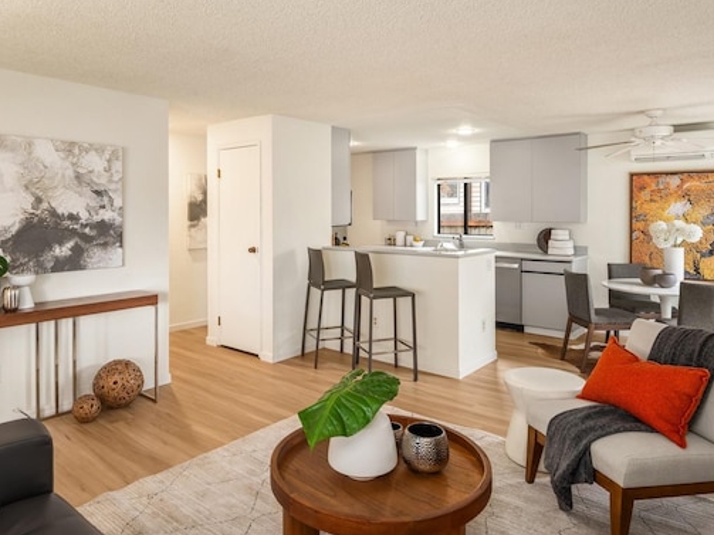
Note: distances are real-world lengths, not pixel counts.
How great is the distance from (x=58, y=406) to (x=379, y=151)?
5307mm

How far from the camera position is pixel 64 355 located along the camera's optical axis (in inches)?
148

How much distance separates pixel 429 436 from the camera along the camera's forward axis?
81.3 inches

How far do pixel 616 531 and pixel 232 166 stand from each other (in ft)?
14.2

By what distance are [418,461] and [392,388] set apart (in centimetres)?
28

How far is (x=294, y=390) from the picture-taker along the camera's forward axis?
13.8 ft

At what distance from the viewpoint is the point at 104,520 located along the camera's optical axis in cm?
237

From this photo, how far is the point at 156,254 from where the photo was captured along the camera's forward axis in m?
4.30

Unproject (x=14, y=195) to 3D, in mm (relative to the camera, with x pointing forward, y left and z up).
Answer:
(3463, 2242, 474)

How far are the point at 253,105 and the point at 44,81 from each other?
153 centimetres

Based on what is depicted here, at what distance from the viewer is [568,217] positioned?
20.4 ft

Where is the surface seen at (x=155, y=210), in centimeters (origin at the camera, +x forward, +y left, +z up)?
(428, 162, 46)

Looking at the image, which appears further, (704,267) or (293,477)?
(704,267)

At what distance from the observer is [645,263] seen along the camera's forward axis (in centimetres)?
601

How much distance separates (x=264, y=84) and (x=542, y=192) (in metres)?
3.84

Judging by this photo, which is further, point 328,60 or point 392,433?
point 328,60

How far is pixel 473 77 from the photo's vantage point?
12.1 feet

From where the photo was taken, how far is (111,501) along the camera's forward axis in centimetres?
252

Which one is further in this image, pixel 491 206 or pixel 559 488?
pixel 491 206

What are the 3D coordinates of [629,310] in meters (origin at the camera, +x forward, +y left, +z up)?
(5.16, -2.56, -0.40)

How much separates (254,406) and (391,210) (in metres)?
4.36

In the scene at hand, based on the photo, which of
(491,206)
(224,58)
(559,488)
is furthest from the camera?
(491,206)

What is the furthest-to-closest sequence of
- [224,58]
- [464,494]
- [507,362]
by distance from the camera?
[507,362]
[224,58]
[464,494]
